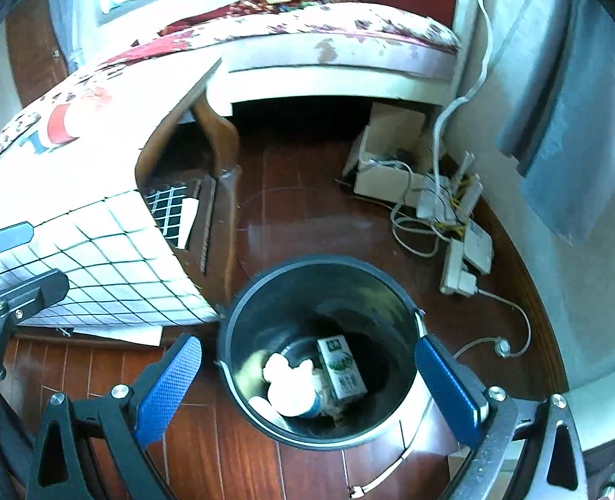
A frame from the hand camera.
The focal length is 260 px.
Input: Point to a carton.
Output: x=341, y=369
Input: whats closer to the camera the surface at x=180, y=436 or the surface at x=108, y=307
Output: The surface at x=108, y=307.
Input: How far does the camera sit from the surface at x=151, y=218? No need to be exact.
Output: Approx. 18 cm.
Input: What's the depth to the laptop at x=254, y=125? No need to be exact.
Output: I don't see the laptop anywhere in the frame.
